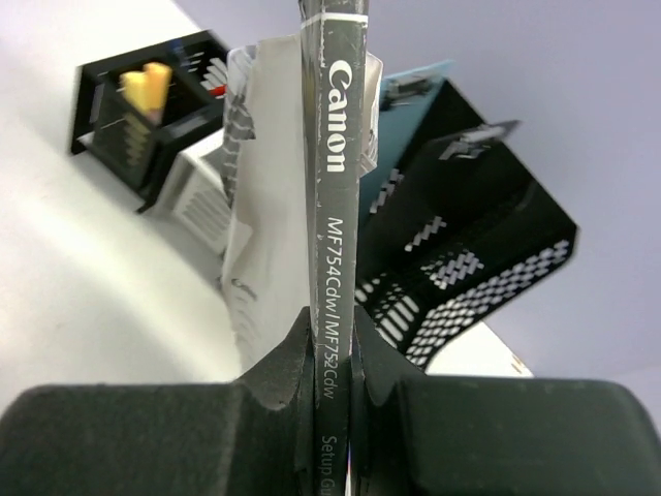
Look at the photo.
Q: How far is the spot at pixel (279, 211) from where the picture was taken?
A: Looks like 0.18 m.
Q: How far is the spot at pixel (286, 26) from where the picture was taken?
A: Looks like 0.63 m.
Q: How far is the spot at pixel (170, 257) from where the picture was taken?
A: Looks like 0.47 m.
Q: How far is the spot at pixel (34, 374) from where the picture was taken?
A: Looks like 0.35 m.
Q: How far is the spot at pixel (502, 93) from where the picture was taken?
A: Looks like 0.54 m.
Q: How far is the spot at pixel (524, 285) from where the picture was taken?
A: Looks like 0.48 m.
